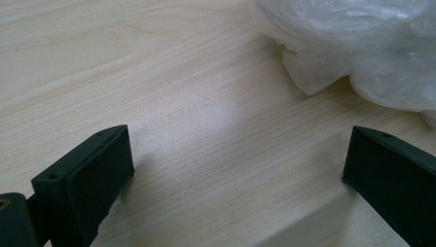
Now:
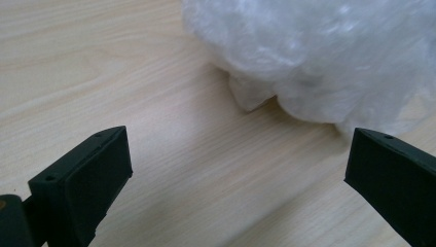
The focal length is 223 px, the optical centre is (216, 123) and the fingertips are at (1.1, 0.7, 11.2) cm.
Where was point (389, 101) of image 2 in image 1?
out of view
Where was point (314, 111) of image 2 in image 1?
[410, 94]
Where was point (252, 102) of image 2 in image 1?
[316, 83]
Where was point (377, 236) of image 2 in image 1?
out of view
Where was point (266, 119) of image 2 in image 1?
[331, 107]
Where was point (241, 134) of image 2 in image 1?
[297, 124]
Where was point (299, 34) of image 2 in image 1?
out of view
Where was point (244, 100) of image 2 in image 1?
[305, 80]
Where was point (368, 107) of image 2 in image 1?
out of view
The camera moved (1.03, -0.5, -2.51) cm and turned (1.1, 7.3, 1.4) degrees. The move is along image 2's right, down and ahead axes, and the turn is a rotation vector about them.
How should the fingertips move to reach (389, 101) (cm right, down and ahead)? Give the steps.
In image 1: out of view, so can't triangulate
Depth by eye ≈ 11.8 cm
Right of the camera = (x − centre x) × depth ÷ focal length = (389 − 216) × 11.8 ÷ 223 = 9.2 cm
Down from the camera = (y − centre y) × depth ÷ focal length = (101 − 123) × 11.8 ÷ 223 = -1.2 cm
From the fingertips = (right, down, depth) − fingertips = (9.2, -1.2, 11.8) − (1.1, 0.7, 11.2) = (8.1, -1.9, 0.6) cm
If I closed now, would that point be between the fingertips? no
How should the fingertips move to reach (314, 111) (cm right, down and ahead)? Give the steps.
In image 1: (410, 94)
Lens distortion: small
Corrected for the turn = (410, 94) rotated by (-1.1, -7.3, -1.4) degrees = (364, 97)
Disparity in x = 364 − 314 = 50 px
Pixels from centre = 364 − 216 = 148 px
Depth = (focal length × move right − pixels from centre × move ahead) ÷ disparity = (223 × 1.03 − 148 × (-2.51)) ÷ 50 = (229.69 − (-371.48)) ÷ 50 = 601.17 ÷ 50 = 12.0 cm
Right of the camera = (x − centre x) × depth ÷ focal length = (314 − 216) × 12.0 ÷ 223 = 5.3 cm
Down from the camera = (y − centre y) × depth ÷ focal length = (111 − 123) × 12.0 ÷ 223 = -0.6 cm
From the fingertips = (right, down, depth) − fingertips = (5.3, -0.6, 12.0) − (1.1, 0.7, 11.2) = (4.2, -1.3, 0.8) cm
If I closed now, would that point be between the fingertips? maybe
